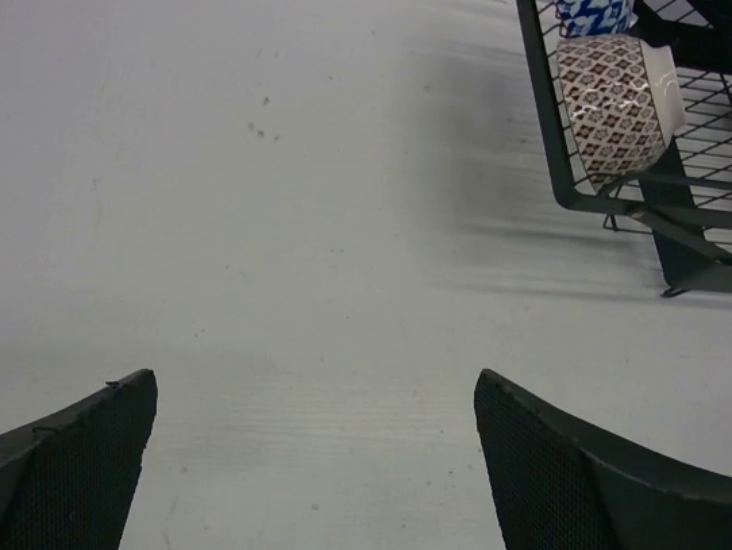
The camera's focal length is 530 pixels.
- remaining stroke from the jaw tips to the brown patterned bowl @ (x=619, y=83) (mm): 249
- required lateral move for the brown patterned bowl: right
